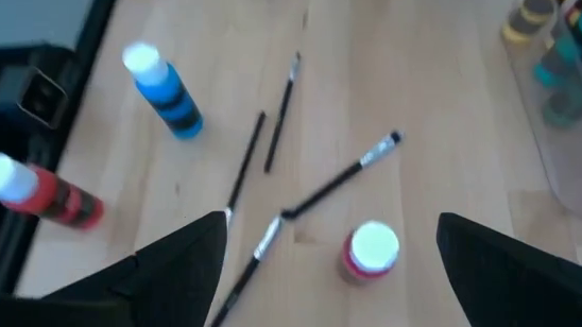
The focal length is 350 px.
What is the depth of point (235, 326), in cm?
27.5
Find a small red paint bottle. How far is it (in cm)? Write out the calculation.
Location: (32, 191)
Edge pixels: (29, 212), (45, 170)
Span in the image = sqrt((45 - 29)^2 + (212 - 170)^2) = 45 px
Real span: about 3.2 cm
Distance from the camera = focal length * real span / span in the image = 350 * 3.2 / 45 = 24.9 cm
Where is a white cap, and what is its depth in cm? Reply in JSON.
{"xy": [1, 177], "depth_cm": 22.3}
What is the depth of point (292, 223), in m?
0.304
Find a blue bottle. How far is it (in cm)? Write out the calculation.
Location: (159, 85)
Edge pixels: (147, 100), (179, 78)
Span in the image = sqrt((179 - 147)^2 + (100 - 78)^2) = 39 px
Real span: about 3.2 cm
Distance from the camera = focal length * real span / span in the image = 350 * 3.2 / 39 = 28.7 cm
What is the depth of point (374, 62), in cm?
36.7
